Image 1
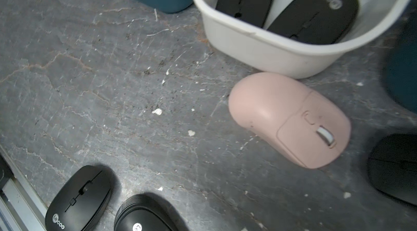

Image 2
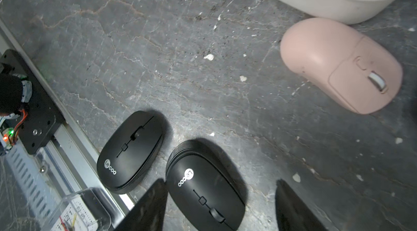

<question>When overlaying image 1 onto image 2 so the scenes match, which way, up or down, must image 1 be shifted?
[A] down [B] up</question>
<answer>[B] up</answer>
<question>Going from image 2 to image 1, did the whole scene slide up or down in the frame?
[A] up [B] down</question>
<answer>[B] down</answer>
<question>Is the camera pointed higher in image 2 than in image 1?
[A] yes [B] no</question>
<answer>[B] no</answer>
